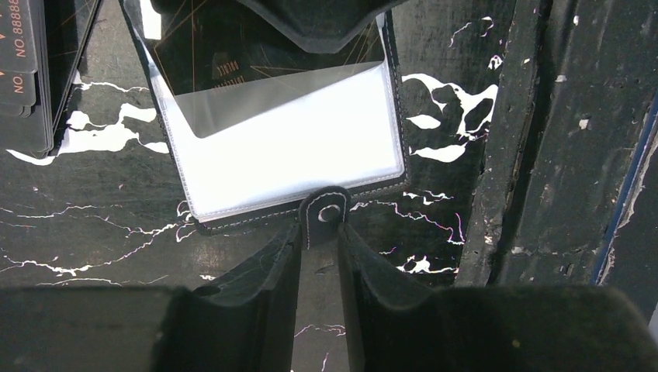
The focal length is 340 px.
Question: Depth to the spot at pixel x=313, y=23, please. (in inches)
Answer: I'd say 4 inches.

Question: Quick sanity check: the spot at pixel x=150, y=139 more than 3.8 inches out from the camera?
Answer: yep

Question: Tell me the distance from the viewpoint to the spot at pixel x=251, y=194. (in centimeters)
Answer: Maybe 15 centimeters.

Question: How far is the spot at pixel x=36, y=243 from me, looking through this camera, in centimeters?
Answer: About 15 centimeters from the camera.

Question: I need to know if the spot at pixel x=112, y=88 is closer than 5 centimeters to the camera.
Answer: nope

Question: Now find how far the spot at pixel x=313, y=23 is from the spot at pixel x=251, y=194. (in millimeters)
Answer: The distance is about 80 millimeters.

